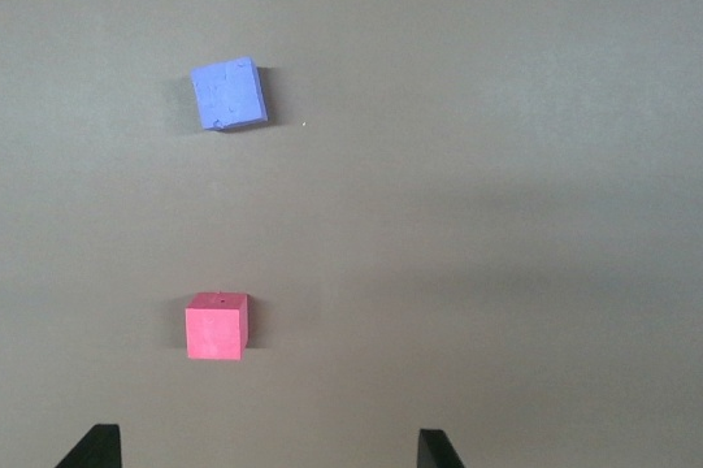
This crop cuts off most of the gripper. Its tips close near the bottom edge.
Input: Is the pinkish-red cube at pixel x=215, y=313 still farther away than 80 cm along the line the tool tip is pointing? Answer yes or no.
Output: no
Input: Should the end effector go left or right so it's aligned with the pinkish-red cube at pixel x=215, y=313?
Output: left
